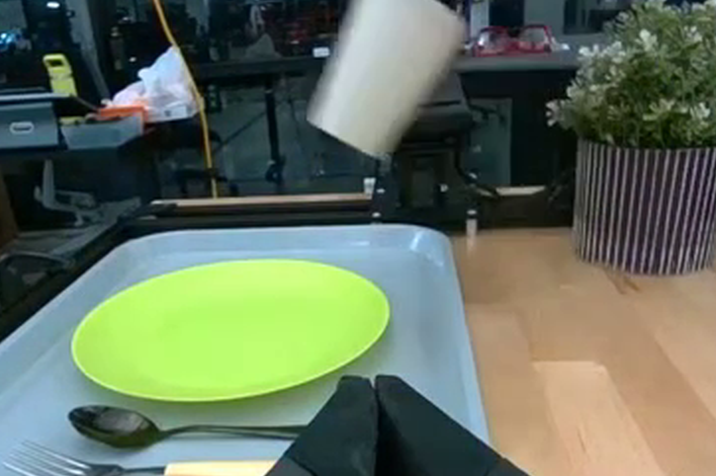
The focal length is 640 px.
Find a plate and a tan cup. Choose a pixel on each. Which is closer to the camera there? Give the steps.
Plate: pixel (230, 328), depth ≈ 53.7 cm
Tan cup: pixel (400, 38), depth ≈ 46.6 cm
Comparison: 46.6 < 53.7
Closer: tan cup
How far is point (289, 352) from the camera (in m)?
0.49
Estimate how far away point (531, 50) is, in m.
1.14
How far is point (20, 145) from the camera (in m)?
2.08
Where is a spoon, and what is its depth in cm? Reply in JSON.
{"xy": [115, 425], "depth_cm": 39.1}
